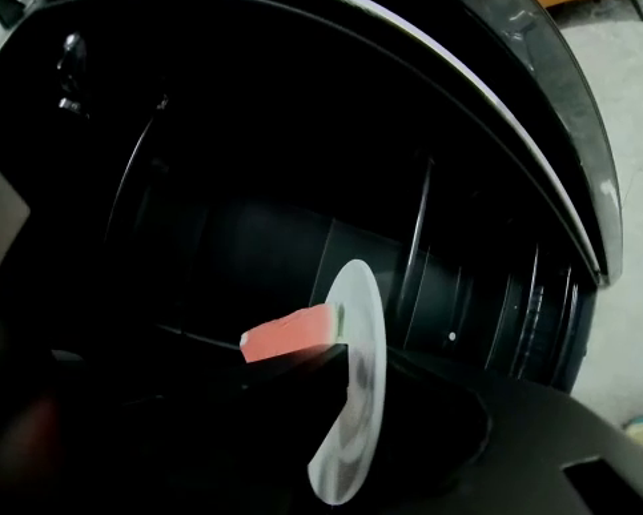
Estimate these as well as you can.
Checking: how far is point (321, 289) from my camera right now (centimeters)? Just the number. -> 32.5
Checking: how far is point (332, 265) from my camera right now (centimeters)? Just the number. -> 32.4
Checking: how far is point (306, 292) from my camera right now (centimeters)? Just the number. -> 32.5
